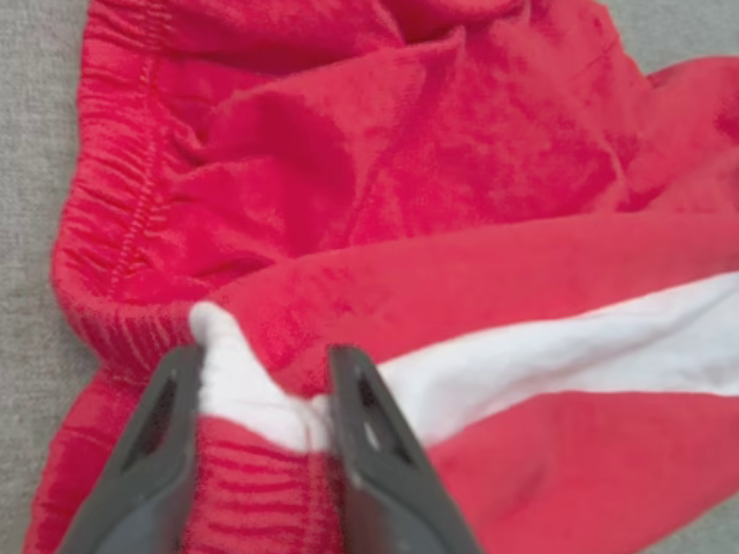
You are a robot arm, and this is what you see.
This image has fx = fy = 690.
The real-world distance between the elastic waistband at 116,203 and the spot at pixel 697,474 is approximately 138 millimetres.
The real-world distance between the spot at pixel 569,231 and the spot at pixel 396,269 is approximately 40 millimetres.
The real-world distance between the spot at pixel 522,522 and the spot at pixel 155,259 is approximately 87 millimetres.
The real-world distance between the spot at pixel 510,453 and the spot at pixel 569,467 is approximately 24 millimetres.
